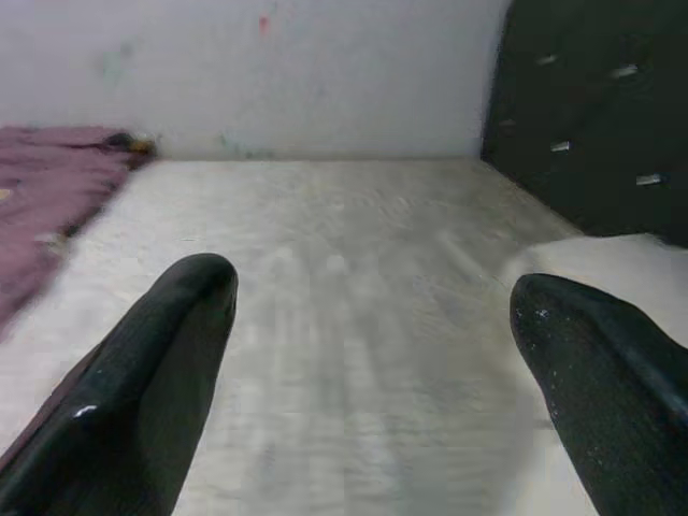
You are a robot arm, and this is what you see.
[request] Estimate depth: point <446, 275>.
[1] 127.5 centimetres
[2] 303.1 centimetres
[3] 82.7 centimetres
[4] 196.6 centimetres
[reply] 3
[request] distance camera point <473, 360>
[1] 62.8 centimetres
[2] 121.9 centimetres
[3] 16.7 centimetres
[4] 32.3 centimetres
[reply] 1
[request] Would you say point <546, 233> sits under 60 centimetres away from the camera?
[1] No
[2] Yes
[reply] 1
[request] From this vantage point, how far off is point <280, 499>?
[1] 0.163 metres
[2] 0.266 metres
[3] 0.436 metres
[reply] 3
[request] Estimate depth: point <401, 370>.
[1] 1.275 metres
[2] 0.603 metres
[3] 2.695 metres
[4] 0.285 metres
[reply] 2
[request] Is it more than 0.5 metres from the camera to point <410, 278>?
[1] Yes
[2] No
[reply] 1
